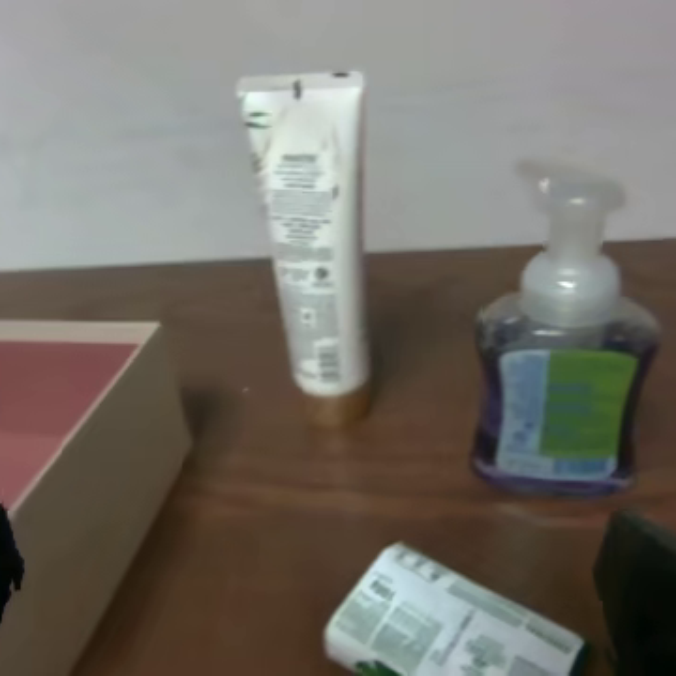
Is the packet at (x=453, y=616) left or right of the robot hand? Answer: Confirmed: right.
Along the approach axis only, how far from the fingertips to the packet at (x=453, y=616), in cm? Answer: 10.1 centimetres ahead.
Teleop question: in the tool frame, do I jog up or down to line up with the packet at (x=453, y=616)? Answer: Shift down.
